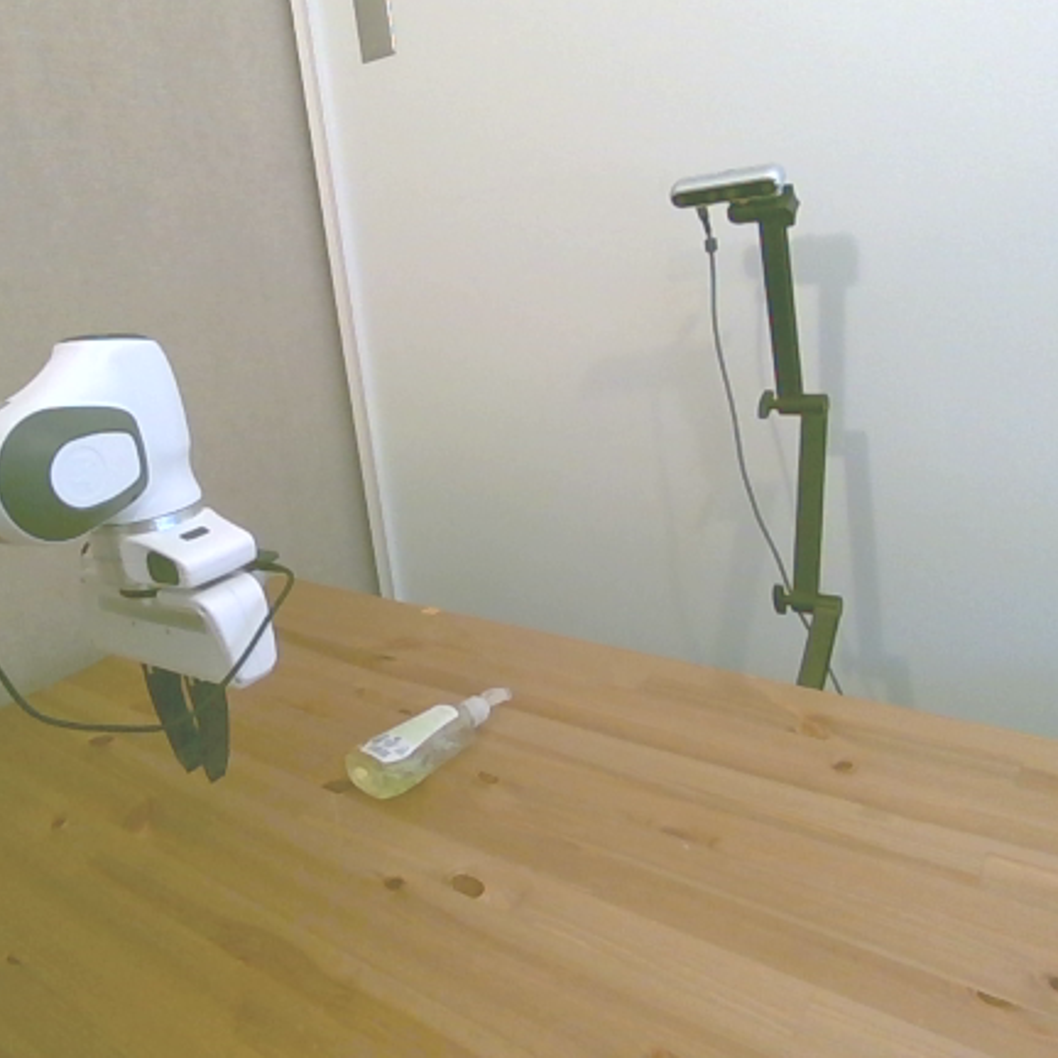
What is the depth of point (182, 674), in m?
0.74
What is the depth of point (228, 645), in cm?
66.8
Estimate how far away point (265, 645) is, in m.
0.69
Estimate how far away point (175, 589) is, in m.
0.68
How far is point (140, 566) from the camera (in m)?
0.69
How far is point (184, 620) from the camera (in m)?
0.71
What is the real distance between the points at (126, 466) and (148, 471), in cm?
2.3
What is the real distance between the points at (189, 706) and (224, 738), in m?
0.04
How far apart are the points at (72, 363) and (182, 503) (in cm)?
12.4
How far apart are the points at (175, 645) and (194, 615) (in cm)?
4.0
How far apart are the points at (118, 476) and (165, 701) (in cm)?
22.2
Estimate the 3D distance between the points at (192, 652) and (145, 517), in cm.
10.5
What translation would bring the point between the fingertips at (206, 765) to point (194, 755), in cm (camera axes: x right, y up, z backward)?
-1.0, 0.7, -0.2
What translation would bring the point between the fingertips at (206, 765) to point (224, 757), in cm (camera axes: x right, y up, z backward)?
1.6, 0.9, 0.9
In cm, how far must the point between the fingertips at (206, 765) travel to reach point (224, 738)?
3.3
